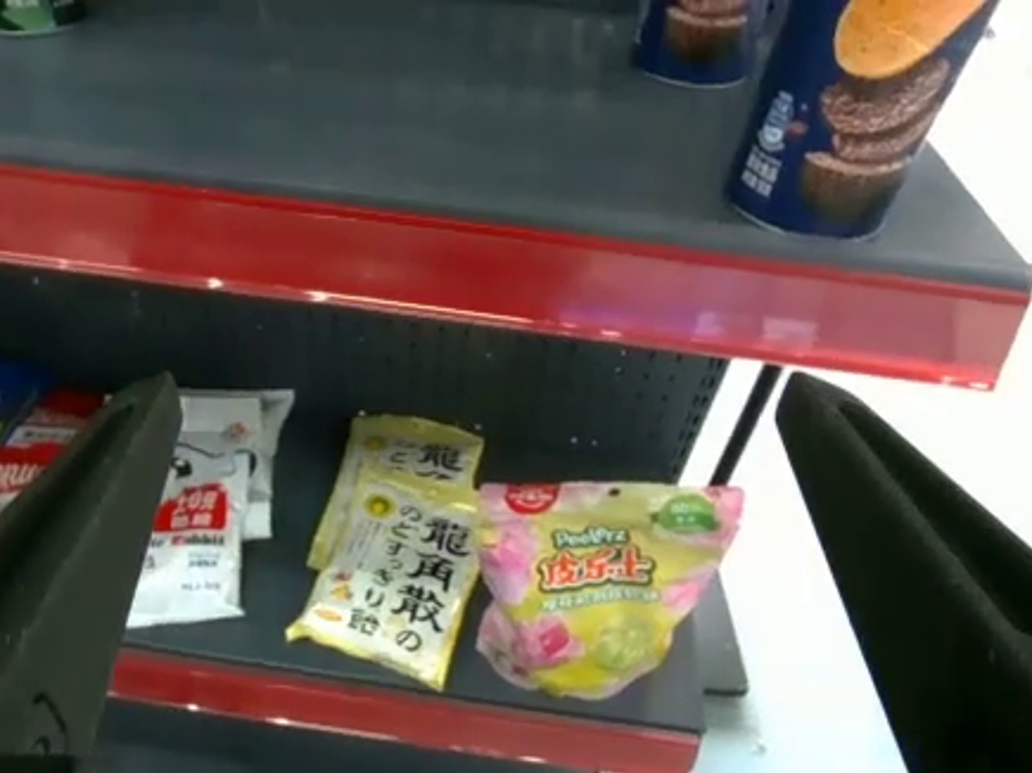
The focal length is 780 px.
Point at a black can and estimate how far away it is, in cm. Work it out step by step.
Position in the image: (869, 58)
Endpoints: (771, 58), (924, 135)
Span in pixels = sqrt((924 - 771)^2 + (135 - 58)^2) = 171 px
Physical span: about 6.1 cm
Distance = focal length * physical span / span in pixels = 780 * 6.1 / 171 = 27.8 cm
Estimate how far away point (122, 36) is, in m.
0.441
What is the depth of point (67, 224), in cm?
31.9
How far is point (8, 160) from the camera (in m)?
0.316
